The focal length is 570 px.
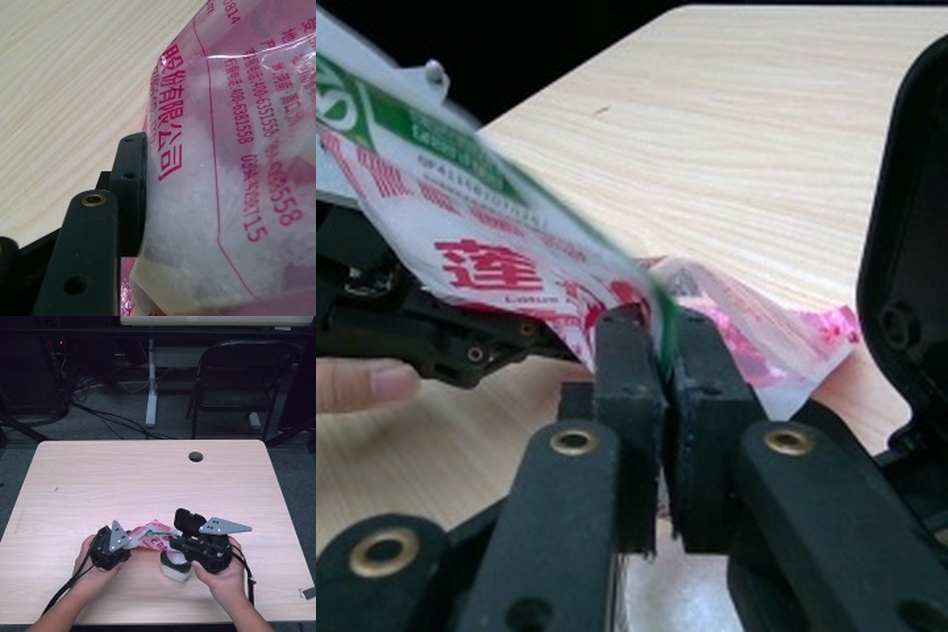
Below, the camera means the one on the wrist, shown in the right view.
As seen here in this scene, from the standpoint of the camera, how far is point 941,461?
124mm

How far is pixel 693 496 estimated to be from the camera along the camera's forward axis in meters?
0.08

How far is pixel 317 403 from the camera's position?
193mm

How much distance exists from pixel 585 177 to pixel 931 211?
0.33m

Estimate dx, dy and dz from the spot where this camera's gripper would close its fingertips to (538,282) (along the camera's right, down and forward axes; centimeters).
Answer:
(-2.6, -1.5, 2.8)

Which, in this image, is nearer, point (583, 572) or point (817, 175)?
point (583, 572)

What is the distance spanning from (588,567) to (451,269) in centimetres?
10.1

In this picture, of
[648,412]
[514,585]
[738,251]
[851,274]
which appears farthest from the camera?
[738,251]

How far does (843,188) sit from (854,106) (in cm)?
9.6

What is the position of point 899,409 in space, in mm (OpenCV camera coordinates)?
(102, 36, 225)

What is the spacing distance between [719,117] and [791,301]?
20.9cm

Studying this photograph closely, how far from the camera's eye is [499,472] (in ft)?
0.83

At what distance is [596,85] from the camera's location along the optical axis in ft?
1.77

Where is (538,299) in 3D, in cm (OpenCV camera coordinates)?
(-2.4, -0.4, 14.5)

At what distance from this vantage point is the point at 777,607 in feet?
0.23

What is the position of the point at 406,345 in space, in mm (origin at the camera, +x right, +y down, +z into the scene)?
(-77, 10, 192)

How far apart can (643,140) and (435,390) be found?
249 millimetres

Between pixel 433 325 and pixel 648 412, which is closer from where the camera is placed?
pixel 648 412

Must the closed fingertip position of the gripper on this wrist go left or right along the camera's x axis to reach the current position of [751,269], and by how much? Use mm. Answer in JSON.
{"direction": "right", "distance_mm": 60}

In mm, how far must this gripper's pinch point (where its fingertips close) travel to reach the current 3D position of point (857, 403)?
150

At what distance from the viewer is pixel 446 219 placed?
124mm

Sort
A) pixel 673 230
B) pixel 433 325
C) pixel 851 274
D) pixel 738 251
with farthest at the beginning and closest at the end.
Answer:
pixel 673 230 > pixel 738 251 > pixel 851 274 > pixel 433 325

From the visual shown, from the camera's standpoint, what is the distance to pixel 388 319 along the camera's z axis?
188mm

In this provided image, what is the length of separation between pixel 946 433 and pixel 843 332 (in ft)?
0.42

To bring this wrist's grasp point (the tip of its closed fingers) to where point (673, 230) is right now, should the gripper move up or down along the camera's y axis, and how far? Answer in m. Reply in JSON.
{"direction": "up", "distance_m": 0.058}

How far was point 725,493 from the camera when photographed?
0.263ft
